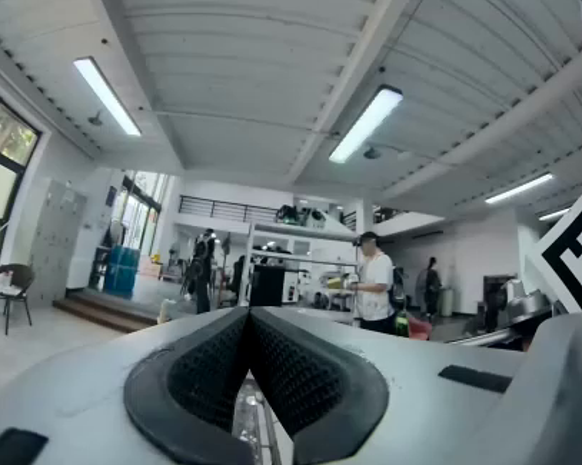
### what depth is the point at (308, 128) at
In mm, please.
2435 mm or so.

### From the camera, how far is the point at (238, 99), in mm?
1956 mm, roughly.

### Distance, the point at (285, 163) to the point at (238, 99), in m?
About 1.506 m, straight-line.

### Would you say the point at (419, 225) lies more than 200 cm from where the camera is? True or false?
True

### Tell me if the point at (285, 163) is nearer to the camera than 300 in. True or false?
True

